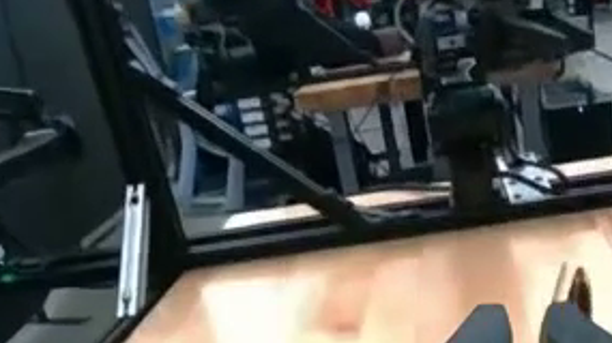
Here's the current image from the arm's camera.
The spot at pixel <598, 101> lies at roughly 240.9 centimetres from the camera.
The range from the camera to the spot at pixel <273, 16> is 234.3 centimetres.
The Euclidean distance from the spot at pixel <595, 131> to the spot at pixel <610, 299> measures 203.4 centimetres.
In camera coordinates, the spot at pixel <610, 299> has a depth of 54.3 centimetres.
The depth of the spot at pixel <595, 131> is 240.2 centimetres.
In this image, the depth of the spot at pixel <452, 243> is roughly 74.6 centimetres.
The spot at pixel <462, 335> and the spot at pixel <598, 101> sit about 255.1 centimetres from each other.
